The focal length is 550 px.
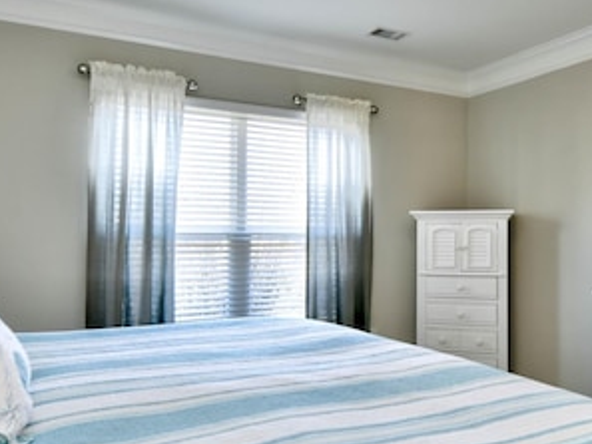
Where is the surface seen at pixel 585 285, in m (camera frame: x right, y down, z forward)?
(1.94, 0.43, 3.49)

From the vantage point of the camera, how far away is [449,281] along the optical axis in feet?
12.9

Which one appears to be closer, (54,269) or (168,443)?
(168,443)

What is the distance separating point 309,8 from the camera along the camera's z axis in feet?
11.0

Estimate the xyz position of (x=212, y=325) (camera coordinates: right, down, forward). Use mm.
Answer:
(-377, 488, 2652)

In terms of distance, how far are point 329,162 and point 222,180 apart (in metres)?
0.78

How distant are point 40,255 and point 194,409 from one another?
7.58 ft

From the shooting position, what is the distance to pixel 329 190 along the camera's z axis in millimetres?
3983

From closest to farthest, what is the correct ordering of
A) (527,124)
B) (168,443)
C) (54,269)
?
1. (168,443)
2. (54,269)
3. (527,124)

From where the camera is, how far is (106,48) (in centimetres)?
353

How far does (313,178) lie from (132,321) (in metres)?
1.52

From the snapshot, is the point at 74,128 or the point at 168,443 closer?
the point at 168,443

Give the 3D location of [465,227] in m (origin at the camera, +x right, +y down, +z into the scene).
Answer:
(1.24, 0.04, 3.90)

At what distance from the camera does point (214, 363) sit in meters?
1.89

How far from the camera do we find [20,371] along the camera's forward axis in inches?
59.1

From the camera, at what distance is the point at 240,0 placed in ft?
10.8

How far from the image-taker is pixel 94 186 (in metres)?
3.40

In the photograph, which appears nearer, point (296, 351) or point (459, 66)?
point (296, 351)

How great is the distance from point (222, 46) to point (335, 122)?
927 millimetres

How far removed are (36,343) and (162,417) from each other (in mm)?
1145

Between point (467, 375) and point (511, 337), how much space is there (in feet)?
8.88

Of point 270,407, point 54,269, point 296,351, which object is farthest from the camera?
point 54,269

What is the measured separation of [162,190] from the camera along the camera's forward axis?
3.52 meters
